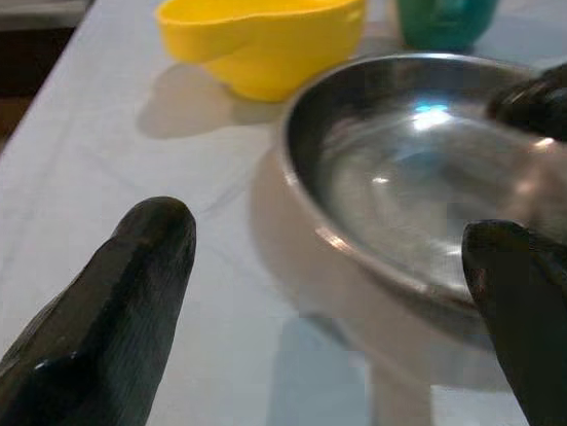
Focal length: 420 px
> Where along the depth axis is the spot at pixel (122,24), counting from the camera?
338 mm
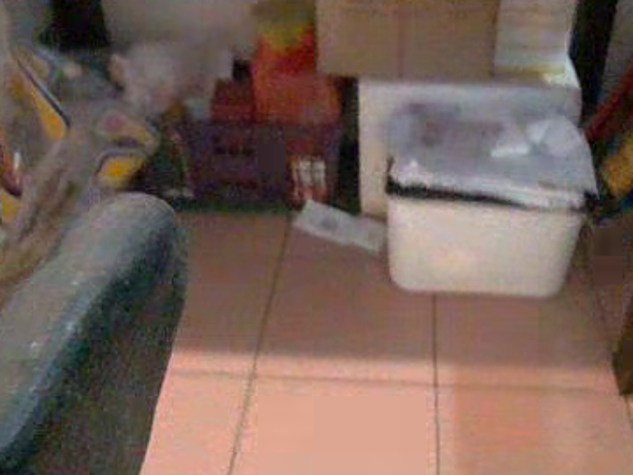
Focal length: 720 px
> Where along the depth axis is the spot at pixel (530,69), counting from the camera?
1172 mm
